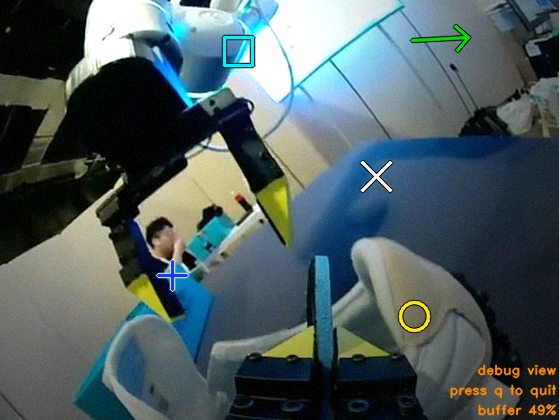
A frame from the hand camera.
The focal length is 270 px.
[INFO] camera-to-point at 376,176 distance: 0.532 metres.
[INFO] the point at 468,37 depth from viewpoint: 1.585 metres.
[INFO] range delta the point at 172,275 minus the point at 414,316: 0.527 metres.
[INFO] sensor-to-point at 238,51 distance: 0.297 metres.
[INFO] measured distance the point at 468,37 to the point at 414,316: 2.701 metres.
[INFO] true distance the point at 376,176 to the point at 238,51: 0.373 metres.
